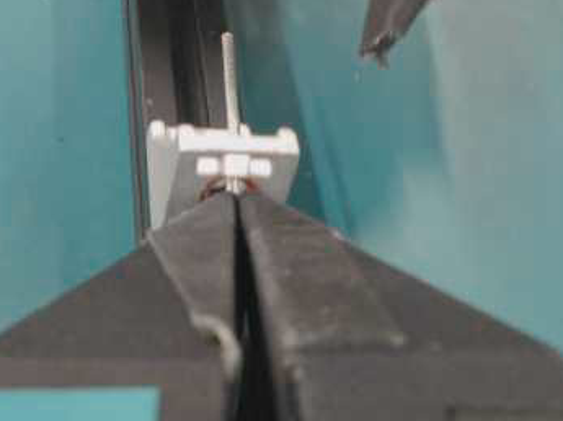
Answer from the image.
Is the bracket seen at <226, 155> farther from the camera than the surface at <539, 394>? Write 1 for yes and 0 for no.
1
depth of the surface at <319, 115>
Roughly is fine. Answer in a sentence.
The depth of the surface at <319, 115> is 0.27 m.
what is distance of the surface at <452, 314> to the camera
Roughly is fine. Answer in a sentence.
From where the picture was taken, the surface at <452, 314> is about 0.09 m away.
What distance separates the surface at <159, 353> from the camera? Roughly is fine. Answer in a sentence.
Measured from the camera, the surface at <159, 353> is 0.08 m away.
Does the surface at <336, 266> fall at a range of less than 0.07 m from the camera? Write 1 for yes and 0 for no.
0
